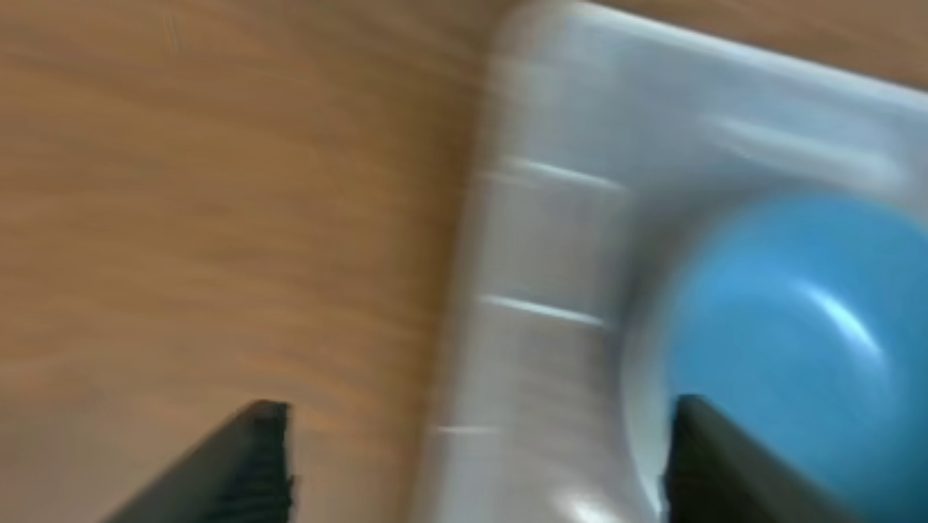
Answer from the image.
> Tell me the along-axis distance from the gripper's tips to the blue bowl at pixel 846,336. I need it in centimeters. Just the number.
22
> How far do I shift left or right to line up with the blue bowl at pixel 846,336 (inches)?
right 7
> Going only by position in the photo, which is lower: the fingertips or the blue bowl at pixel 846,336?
the fingertips
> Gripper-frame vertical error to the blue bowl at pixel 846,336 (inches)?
down 6
